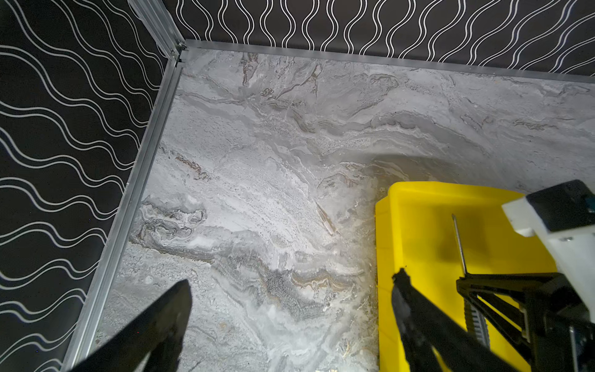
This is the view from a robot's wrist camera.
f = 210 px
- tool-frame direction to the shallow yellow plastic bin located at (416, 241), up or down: down
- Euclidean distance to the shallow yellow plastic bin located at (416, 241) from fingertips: 280 millimeters
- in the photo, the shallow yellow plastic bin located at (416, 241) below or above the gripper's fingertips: above
